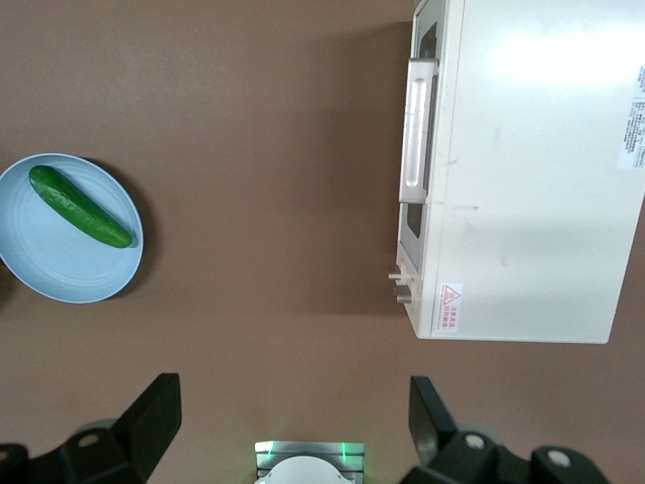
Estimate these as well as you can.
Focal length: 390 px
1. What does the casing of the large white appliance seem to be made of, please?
Painted metal
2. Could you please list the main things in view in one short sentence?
A cucumber on a blue plate, a white toaster oven and parts of a gripper are on or above a brown surface.
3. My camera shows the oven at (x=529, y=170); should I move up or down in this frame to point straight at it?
Up.
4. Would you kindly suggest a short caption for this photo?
Cucumber on a plate near a toaster oven
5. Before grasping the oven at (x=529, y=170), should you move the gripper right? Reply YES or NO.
YES.
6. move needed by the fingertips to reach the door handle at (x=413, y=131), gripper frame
Right 9.1 cm, up 13.1 cm and forward 23.5 cm.
